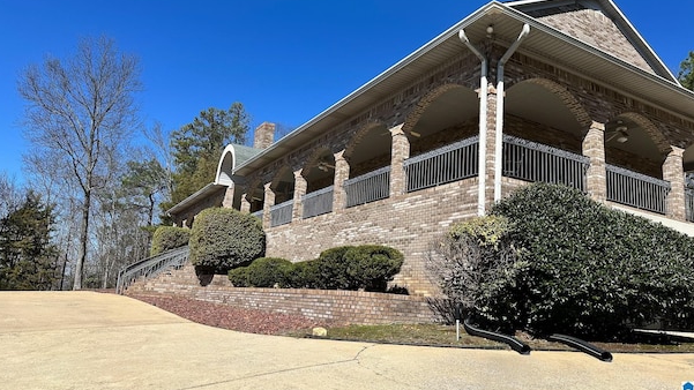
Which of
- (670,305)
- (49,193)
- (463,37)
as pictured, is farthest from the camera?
(49,193)

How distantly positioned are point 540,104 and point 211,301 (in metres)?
10.1

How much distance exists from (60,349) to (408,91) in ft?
28.1

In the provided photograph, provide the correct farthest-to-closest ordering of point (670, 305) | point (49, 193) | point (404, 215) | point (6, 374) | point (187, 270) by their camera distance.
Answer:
point (49, 193)
point (187, 270)
point (404, 215)
point (670, 305)
point (6, 374)

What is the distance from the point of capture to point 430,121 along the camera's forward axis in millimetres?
13777

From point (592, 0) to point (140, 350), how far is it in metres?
12.4

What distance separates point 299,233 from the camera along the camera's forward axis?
51.1ft

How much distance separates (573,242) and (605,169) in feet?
14.1

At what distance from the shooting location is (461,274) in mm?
7583

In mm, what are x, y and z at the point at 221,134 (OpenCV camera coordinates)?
(-10788, -5203, 42090)

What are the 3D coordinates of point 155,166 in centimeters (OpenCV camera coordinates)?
(-1542, -228, 3961)

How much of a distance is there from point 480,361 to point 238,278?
1031 centimetres

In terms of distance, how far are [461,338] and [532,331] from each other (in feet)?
4.97

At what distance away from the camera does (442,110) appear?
12811mm

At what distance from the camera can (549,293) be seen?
7.10 metres

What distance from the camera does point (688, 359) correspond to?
637cm

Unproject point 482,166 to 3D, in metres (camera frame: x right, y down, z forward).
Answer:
(2.45, -0.51, 8.81)

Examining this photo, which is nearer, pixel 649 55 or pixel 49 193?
pixel 649 55

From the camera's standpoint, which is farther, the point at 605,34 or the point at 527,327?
the point at 605,34

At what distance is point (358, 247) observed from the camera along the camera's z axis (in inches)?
408

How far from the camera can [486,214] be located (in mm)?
8555

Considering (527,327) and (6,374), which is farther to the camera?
(527,327)

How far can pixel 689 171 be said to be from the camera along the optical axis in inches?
653
